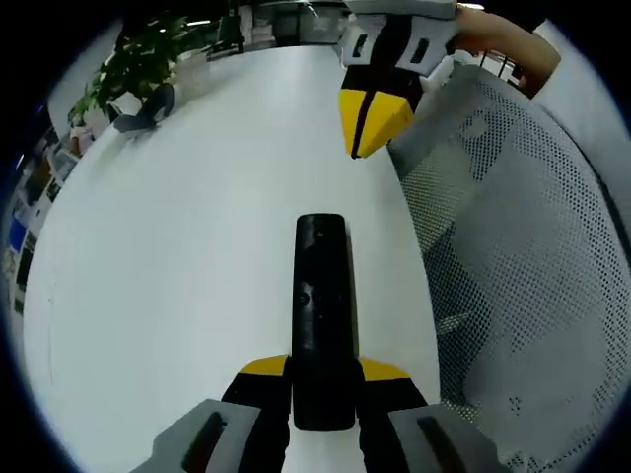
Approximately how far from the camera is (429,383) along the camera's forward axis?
0.12 meters

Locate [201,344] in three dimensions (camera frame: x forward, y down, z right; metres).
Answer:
(0.124, 0.068, -0.092)

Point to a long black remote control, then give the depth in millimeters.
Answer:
(322, 320), 117 millimeters

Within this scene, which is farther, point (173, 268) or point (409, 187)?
point (409, 187)

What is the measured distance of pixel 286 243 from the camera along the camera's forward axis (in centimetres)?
16.5

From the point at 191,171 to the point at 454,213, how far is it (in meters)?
0.30

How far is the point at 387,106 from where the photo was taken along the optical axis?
0.10 m

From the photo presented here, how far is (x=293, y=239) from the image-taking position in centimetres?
16.7

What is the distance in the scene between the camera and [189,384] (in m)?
0.11

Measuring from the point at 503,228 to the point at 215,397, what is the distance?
267 mm

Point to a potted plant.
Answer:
(133, 64)

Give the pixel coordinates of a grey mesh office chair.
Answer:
(523, 286)

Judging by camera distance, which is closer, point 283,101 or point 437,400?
point 437,400

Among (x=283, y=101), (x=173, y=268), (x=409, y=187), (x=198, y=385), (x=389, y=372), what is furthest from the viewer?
(x=283, y=101)

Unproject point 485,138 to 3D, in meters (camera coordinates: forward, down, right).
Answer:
(0.137, -0.114, 0.157)

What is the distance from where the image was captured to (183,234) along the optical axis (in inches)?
6.48

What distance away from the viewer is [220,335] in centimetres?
12.9

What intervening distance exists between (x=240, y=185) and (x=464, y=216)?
22.9 cm

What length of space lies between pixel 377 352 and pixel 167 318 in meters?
0.17

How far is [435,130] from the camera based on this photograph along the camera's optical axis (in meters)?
0.18

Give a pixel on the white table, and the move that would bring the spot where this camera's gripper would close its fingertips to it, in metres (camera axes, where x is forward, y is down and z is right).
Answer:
(197, 246), offset (0.035, -0.056, -0.111)
